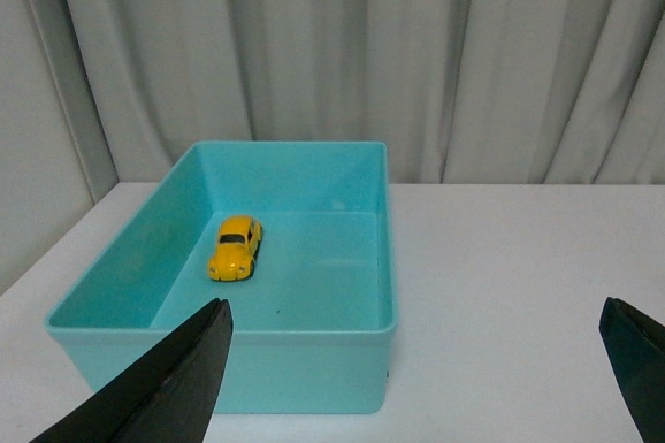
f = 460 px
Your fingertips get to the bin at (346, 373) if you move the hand 24 millimeters left, 200 millimeters down and 148 millimeters forward.
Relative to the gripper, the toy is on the left.
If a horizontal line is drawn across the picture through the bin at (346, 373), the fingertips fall above it.
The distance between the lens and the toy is 486 millimeters.
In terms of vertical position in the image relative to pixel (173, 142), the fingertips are further down.
